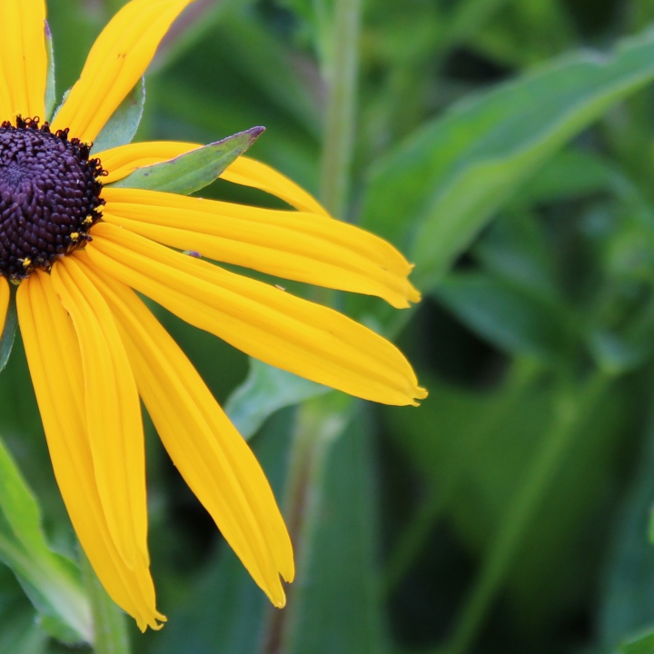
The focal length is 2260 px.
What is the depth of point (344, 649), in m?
0.28
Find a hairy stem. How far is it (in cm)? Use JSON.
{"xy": [350, 16], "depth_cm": 23.5}
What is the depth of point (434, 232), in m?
0.24
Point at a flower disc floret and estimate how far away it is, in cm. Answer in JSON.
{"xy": [17, 196], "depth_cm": 19.5}
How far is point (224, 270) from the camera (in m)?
0.20
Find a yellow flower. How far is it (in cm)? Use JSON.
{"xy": [52, 283], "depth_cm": 19.9}
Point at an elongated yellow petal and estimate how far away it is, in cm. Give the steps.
Position in the image: (74, 445)
Endpoints: (25, 282), (137, 623)
Apparent size = √((137 − 25)² + (623 − 282)²) = 359 px
True size ≈ 3.1 cm
Depth = focal length × true size / apparent size = 2260 × 3.1 / 359 = 19.5 cm
